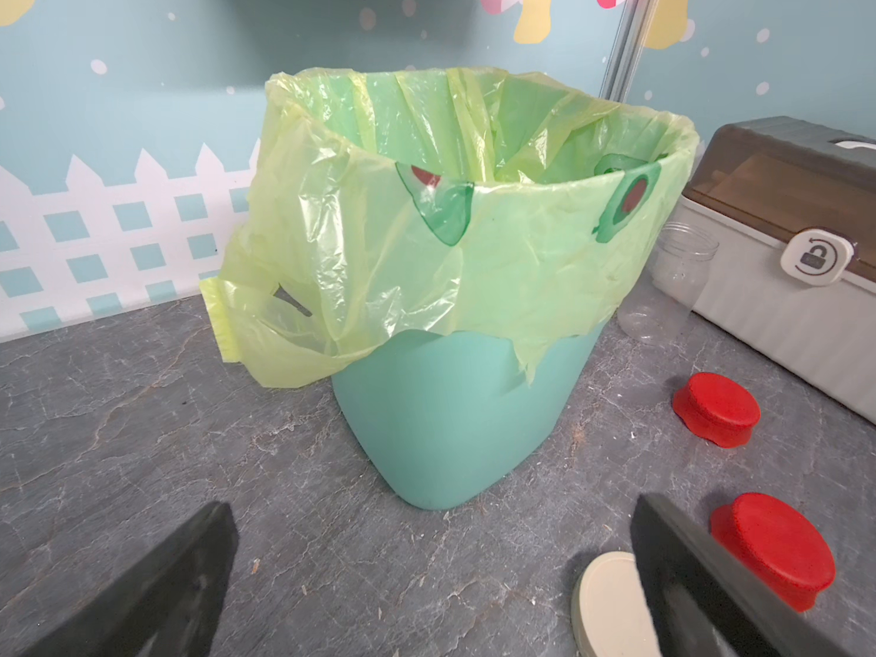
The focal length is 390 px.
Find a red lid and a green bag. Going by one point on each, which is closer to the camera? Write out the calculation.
Red lid: at (779, 537), depth ≈ 28.8 cm
Green bag: at (461, 199), depth ≈ 13.8 cm
Compare the depths: 13.8 < 28.8
Answer: green bag
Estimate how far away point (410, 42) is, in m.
0.526
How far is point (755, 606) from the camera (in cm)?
6.1
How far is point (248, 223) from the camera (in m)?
0.202
